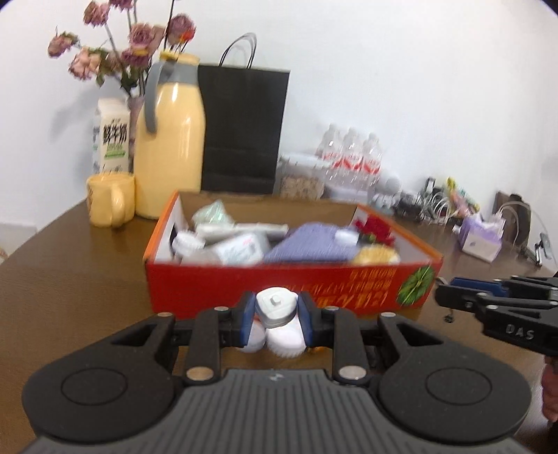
The black paper bag @ [243, 129] lies at roughly 55.8 cm from the camera.
Between the red cardboard box @ [223, 283] and the spot at [197, 165], the nearer to the camera turns out to be the red cardboard box @ [223, 283].
The yellow thermos @ [171, 153] is at a depth of 41.8 cm.
The z-distance from the camera to the purple tissue pack @ [481, 238] is 49.8 cm.
The estimated depth of the milk carton @ [111, 139] from the camera is 44.8 cm.
The actual distance between the yellow mug @ [110, 200] and the milk carton @ [111, 139] is close to 18.0 cm.
In camera coordinates, the yellow mug @ [110, 200] has a depth of 37.0 cm.
